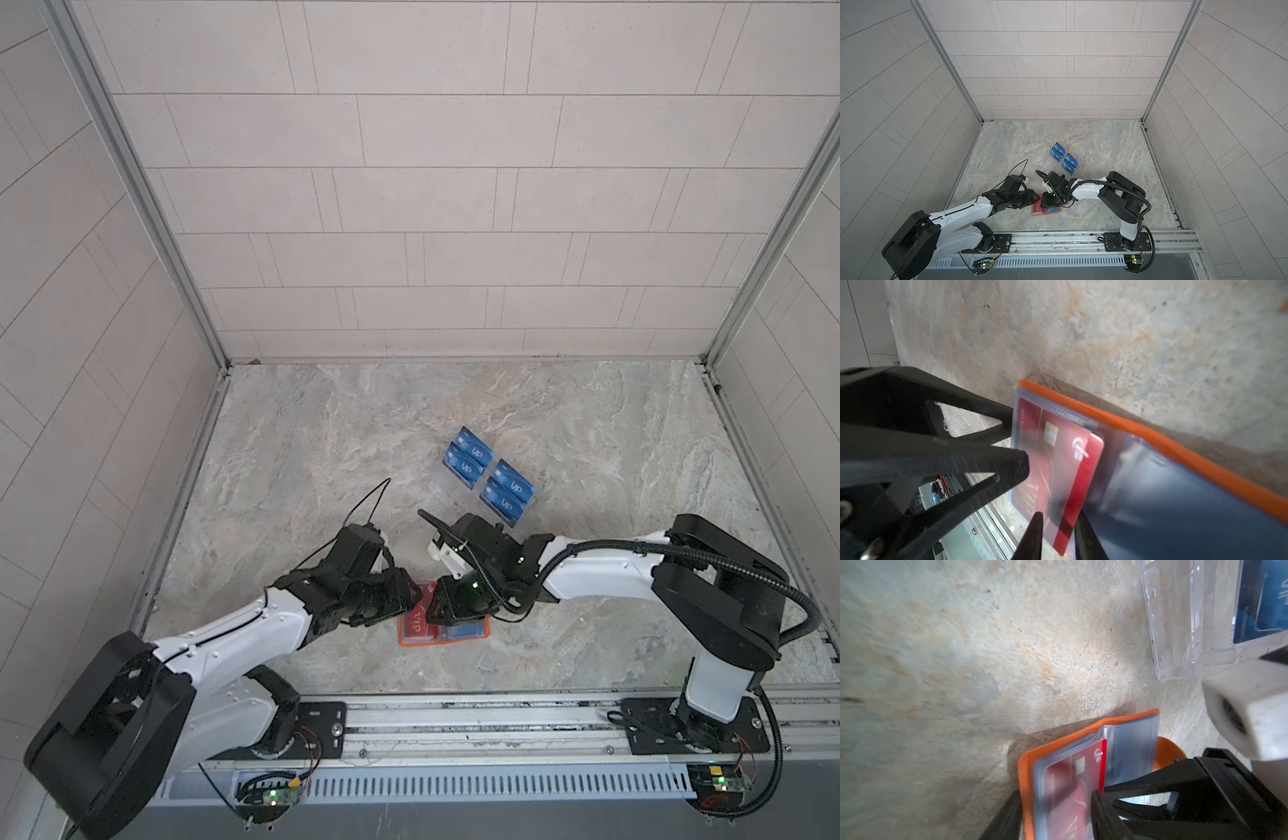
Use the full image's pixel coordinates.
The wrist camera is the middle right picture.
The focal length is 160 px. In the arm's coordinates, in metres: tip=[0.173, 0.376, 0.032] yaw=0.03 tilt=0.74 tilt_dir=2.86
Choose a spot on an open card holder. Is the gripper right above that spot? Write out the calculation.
Open card holder: at (1180, 449)
Going straight down, the gripper lands at: (1054, 521)
Gap right in the picture ≈ 0.051 m
Gap up in the picture ≈ 0.052 m
Picture right, in the arm's axes = (cos(yaw), sin(yaw)) = (cos(0.03), sin(0.03)) = (1.000, 0.030)
Picture up, in the arm's axes = (-sin(yaw), cos(yaw)) = (-0.030, 1.000)
Move = gap right · picture right + gap up · picture up = 0.051 · (1.000, 0.030) + 0.052 · (-0.030, 1.000) = (0.049, 0.054) m
Goal = tip + move = (0.173, 0.376) + (0.049, 0.054) = (0.222, 0.430) m
Length of the move = √(0.049² + 0.054²) = 0.073 m
Lined up (within 0.02 m)? 0.073 ≥ 0.02, so no
